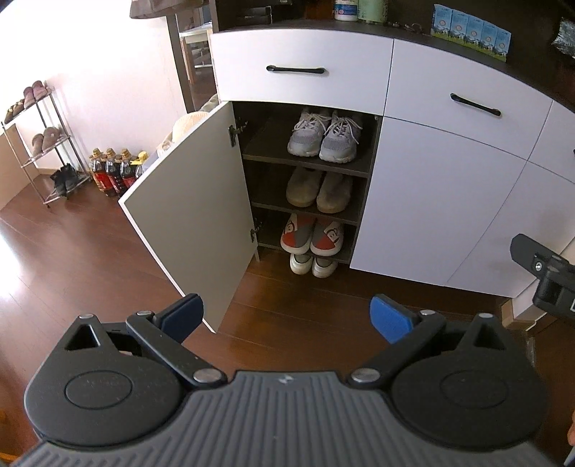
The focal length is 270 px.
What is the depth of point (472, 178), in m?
0.55
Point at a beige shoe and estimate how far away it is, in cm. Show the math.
Location: (334, 195)
Endpoints: (319, 190), (350, 197)
Size in the image = sqrt((350 - 319)**2 + (197 - 190)**2) = 32 px
Actual size ~ 10.6 cm
Distance from the camera = focal length * actual size / size in the image = 270 * 10.6 / 32 = 89.4 cm
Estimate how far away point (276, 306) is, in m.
1.04
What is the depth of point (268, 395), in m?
0.05
